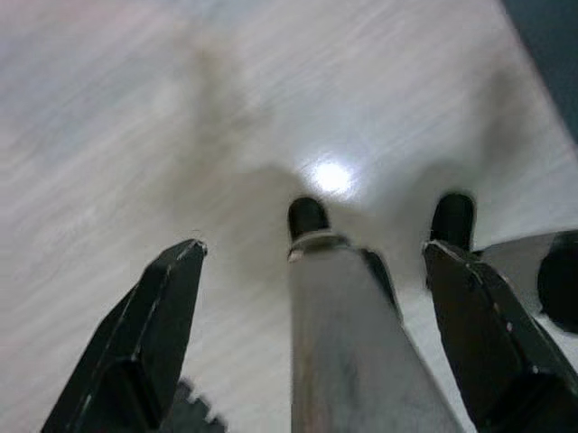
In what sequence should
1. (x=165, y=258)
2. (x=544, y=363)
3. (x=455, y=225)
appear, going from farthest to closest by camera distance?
(x=455, y=225), (x=165, y=258), (x=544, y=363)

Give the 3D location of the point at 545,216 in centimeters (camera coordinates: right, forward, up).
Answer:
(42.3, 60.2, -0.4)

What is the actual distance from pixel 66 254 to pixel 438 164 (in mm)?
649

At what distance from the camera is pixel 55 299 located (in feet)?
2.082

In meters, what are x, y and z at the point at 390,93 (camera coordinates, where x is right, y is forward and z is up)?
(0.161, 0.593, 0.197)

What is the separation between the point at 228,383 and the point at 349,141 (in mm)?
474

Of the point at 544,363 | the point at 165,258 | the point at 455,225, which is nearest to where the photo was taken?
the point at 544,363

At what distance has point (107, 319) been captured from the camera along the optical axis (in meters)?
0.073

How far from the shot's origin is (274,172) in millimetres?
611

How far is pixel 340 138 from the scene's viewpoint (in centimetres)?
60.2

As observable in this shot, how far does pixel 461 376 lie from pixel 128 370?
7.3 centimetres

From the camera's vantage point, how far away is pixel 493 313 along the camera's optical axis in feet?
0.243

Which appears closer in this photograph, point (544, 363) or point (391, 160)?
point (544, 363)

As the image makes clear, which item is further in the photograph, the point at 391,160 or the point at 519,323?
the point at 391,160

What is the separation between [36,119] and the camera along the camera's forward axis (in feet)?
2.025

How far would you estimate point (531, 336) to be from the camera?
0.069 m

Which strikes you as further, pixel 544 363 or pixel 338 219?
pixel 338 219

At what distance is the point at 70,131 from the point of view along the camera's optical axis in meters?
0.616

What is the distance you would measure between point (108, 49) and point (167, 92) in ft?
0.405

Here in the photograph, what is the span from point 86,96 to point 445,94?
1.949 ft

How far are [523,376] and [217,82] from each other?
61.3 cm

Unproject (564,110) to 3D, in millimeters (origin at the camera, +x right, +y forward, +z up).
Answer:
(441, 585, 168)

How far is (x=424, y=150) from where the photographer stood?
59.8 cm
